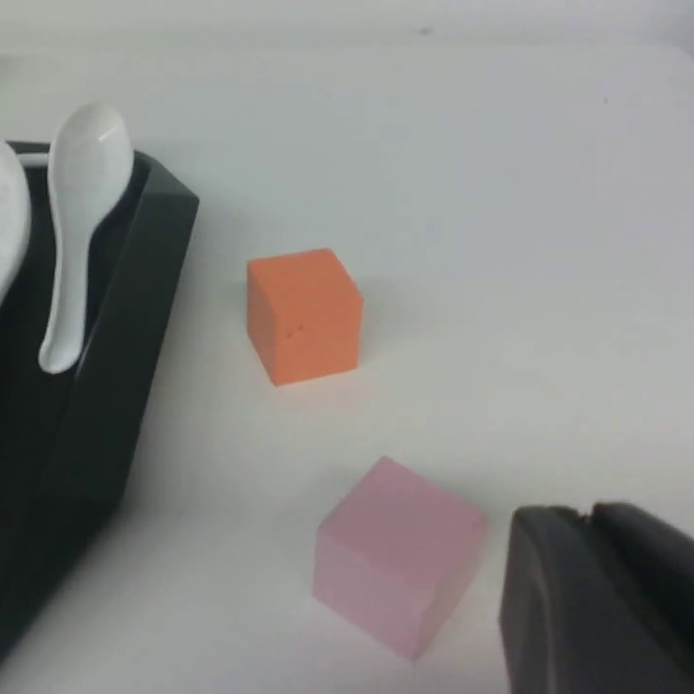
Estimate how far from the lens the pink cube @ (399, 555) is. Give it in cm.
23.5
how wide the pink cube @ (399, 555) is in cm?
4.4
